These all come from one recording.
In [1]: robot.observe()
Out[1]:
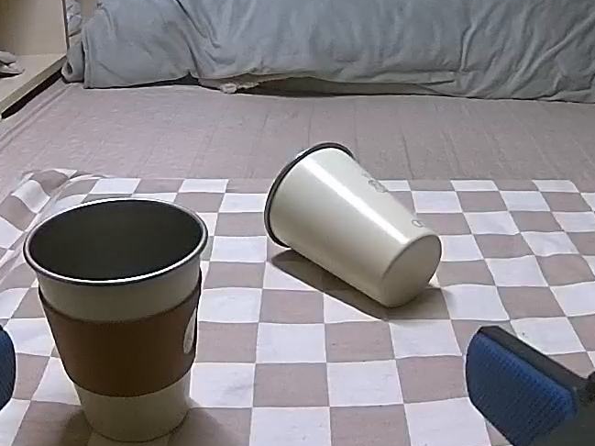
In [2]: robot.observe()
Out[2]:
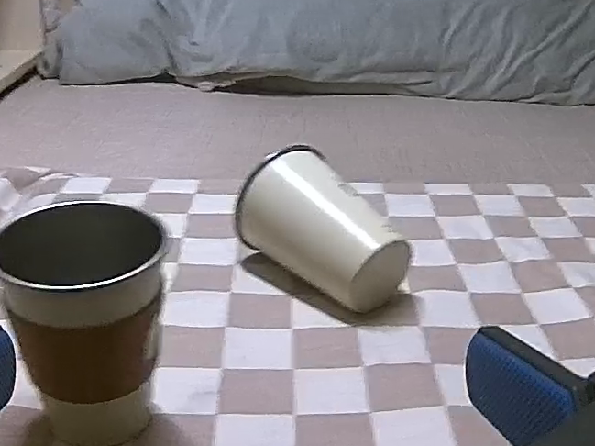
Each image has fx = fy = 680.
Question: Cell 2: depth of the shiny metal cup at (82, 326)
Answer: About 275 mm.

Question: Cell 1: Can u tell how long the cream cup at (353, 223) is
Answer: I'd put the cream cup at (353, 223) at 124 mm.

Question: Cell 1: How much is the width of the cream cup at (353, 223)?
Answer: Maybe 66 mm.

